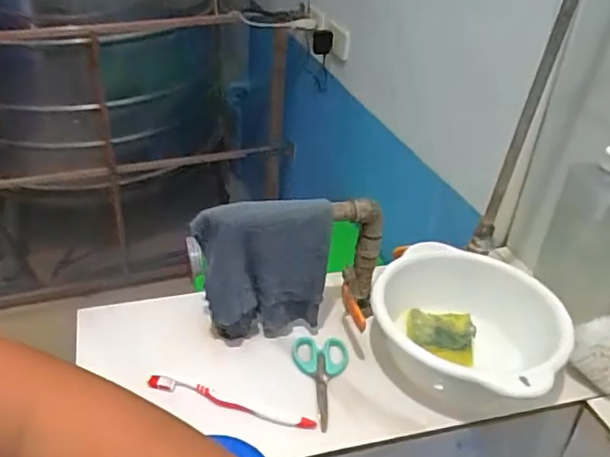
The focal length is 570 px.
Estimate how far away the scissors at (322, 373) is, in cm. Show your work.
Opposite edges: (293, 343), (327, 429)
True size parallel to the image plane ≈ 10.4 cm
Size in pixels = √((327 − 293)² + (429 − 343)²) = 92 px
Depth = focal length × true size / size in pixels = 570 × 10.4 / 92 = 64.4 cm
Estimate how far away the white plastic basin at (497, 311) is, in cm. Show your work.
Opposite edges: (377, 323), (573, 325)
True size parallel to the image plane ≈ 22.2 cm
Size in pixels = √((573 − 377)² + (325 − 323)²) = 196 px
Depth = focal length × true size / size in pixels = 570 × 22.2 / 196 = 64.6 cm
